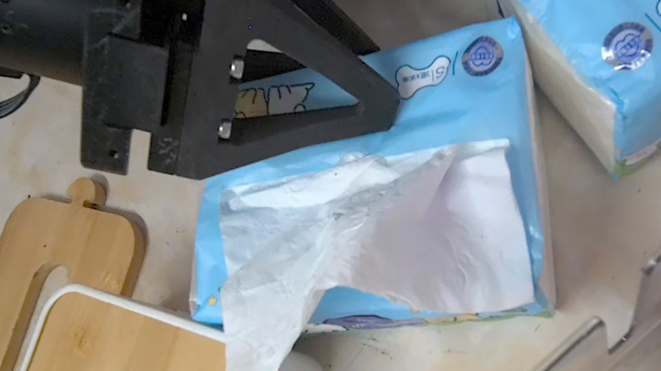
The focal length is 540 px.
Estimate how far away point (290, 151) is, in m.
0.20
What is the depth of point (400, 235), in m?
0.17
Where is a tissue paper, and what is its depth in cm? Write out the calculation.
Pixel: (406, 227)
Opposite edges: (221, 295), (521, 216)
Size in pixels = sqrt((521 - 221)^2 + (295 - 216)^2) = 310 px
True size ≈ 10.6 cm
Depth = focal length * true size / size in pixels = 540 * 10.6 / 310 = 18.5 cm
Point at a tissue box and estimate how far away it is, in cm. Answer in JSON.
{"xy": [659, 28], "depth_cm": 17.8}
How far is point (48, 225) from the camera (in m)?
0.33
